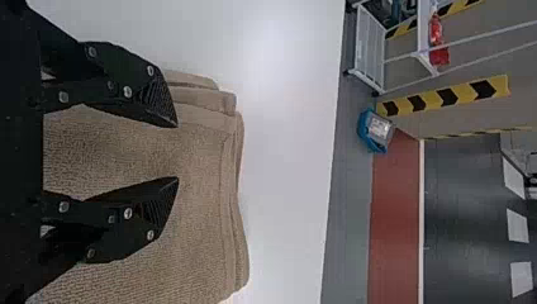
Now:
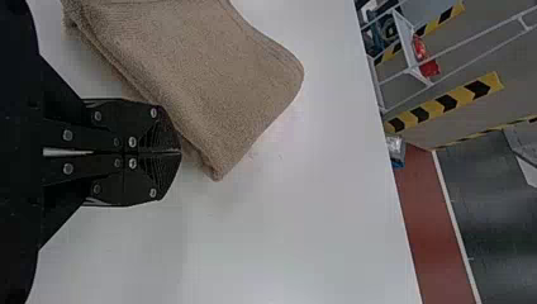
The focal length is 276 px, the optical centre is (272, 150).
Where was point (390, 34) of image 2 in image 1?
[411, 6]
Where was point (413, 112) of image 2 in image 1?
[410, 99]
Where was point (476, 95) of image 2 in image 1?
[479, 96]
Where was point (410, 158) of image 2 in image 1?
[396, 145]
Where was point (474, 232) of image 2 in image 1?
[438, 223]
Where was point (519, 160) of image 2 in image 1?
[505, 162]
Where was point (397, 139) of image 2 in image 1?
[386, 124]
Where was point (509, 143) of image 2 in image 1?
[501, 144]
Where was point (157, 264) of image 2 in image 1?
out of view
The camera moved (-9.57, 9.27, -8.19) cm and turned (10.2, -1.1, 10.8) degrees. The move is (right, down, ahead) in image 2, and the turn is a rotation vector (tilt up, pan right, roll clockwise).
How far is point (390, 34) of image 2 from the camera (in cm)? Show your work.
In image 1: (411, 6)
Lens distortion: small
With the camera's turn undone = (411, 6) rotated by (-10.2, 1.1, -10.8) degrees = (383, 41)
Parallax in x = 383 - 390 = -7 px, too small to triangulate
Depth ≈ 237.5 cm
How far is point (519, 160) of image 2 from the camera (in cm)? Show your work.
In image 1: (505, 162)
Lens distortion: small
With the camera's turn undone = (505, 162) rotated by (-10.2, 1.1, -10.8) degrees = (519, 166)
Parallax in y = 166 - 160 = 6 px, too small to triangulate
Depth ≈ 507.9 cm
